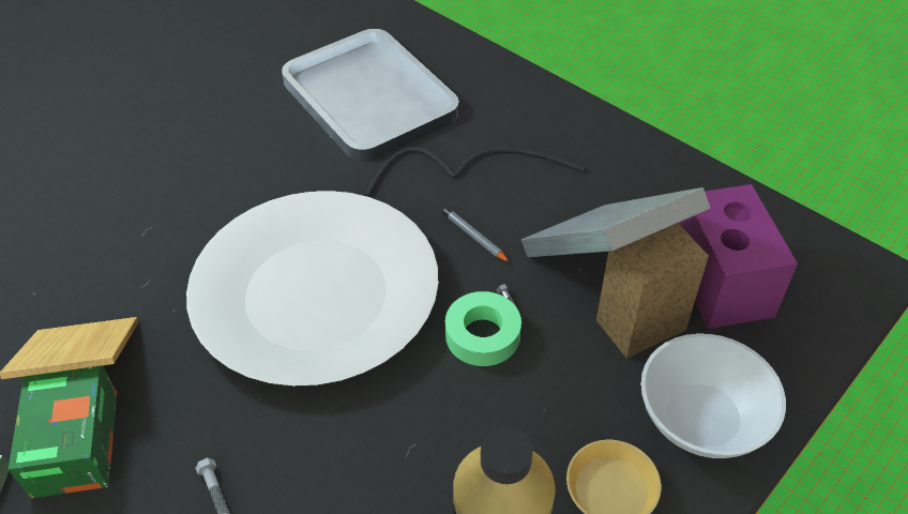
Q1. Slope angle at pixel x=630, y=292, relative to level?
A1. 90 degrees

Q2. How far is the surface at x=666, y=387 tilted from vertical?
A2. 46 degrees

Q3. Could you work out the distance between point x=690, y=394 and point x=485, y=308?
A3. 176 millimetres

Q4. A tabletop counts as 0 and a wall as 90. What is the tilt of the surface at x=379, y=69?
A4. 0 degrees

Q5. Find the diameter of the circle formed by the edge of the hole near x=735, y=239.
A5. 23 millimetres

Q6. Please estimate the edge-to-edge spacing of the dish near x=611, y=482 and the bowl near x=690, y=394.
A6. 19 millimetres

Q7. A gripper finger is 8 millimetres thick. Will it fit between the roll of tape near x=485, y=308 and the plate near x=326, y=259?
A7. Yes

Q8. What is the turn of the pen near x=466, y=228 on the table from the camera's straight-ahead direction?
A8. 41 degrees

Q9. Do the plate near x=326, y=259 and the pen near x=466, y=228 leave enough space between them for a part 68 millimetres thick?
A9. No

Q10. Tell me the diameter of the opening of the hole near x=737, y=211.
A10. 22 millimetres

